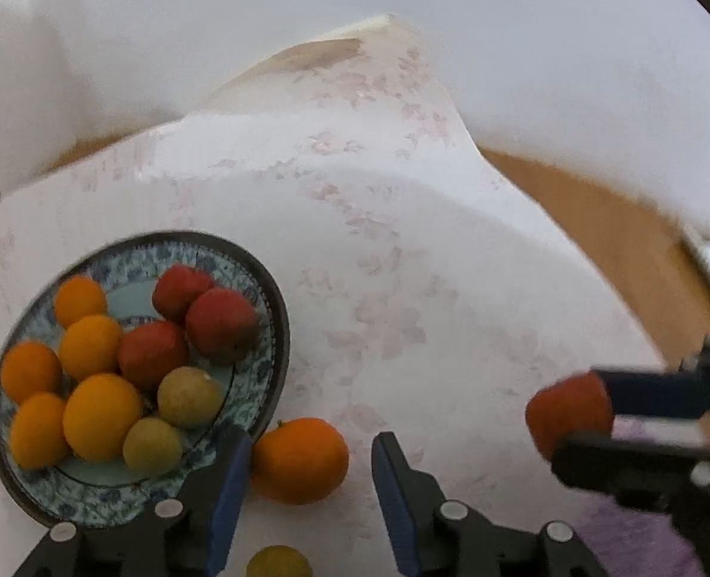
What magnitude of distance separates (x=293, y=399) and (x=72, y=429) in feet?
0.32

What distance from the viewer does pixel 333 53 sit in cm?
28.9

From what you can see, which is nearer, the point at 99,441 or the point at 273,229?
the point at 99,441

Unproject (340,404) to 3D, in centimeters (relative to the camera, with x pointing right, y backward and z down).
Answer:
(-0.6, -15.3, 5.0)

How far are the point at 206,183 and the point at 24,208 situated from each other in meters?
0.19

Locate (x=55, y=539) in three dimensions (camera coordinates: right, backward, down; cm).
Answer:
(-6.5, -4.4, 5.2)

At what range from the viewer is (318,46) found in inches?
10.91

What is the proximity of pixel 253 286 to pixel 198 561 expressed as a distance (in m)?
0.14

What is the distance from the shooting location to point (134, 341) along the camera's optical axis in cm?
13.2

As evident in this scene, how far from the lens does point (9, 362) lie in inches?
4.49

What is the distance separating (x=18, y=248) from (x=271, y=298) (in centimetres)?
25.5

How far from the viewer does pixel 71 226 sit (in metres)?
0.23

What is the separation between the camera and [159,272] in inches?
7.68

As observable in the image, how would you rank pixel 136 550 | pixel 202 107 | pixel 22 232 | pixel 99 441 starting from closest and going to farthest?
pixel 136 550, pixel 99 441, pixel 22 232, pixel 202 107

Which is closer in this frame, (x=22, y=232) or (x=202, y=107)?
(x=22, y=232)

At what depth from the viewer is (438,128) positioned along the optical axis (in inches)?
12.95

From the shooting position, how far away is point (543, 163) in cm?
33.9

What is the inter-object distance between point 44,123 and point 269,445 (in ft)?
1.70

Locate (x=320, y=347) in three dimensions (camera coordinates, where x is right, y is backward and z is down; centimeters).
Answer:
(-1.6, -17.2, 2.8)

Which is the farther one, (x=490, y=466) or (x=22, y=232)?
(x=22, y=232)

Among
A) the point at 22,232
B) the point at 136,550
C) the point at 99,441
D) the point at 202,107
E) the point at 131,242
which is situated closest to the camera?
the point at 136,550

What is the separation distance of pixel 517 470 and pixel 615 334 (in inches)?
4.82

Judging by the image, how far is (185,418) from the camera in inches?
4.80
